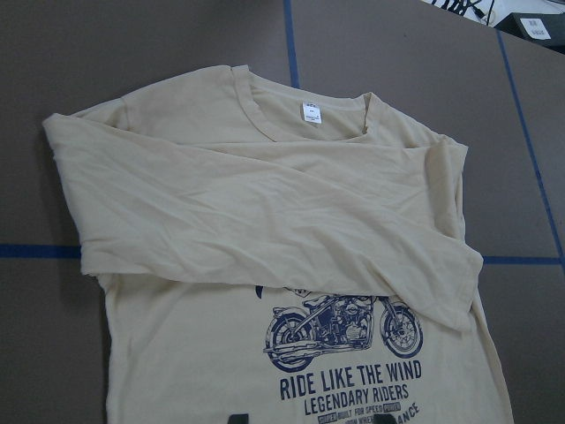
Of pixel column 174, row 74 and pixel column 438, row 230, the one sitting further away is pixel column 438, row 230.
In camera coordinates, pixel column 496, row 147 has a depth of 58.6 cm.
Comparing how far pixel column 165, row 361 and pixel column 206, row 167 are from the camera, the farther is pixel column 206, row 167.
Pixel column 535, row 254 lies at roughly 54.7 cm from the camera.
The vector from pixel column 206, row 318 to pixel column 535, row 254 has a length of 45.2 cm.
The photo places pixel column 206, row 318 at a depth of 33.8 cm.
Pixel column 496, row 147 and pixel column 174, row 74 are 45.3 cm apart.
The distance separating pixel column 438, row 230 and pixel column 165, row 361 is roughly 33.0 cm.
